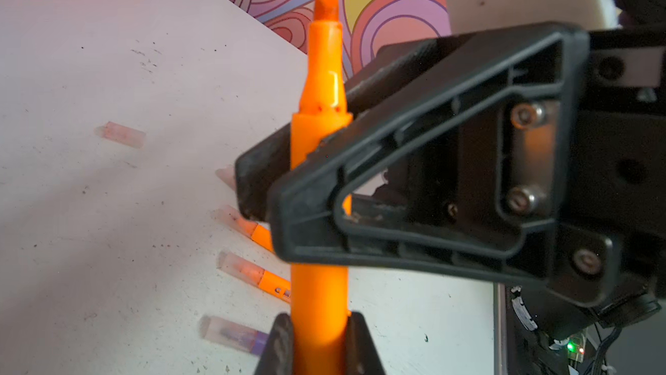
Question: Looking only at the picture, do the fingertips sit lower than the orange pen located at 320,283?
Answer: Yes.

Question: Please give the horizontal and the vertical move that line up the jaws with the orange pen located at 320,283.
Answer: Move the gripper 2 mm to the right and 23 mm up.

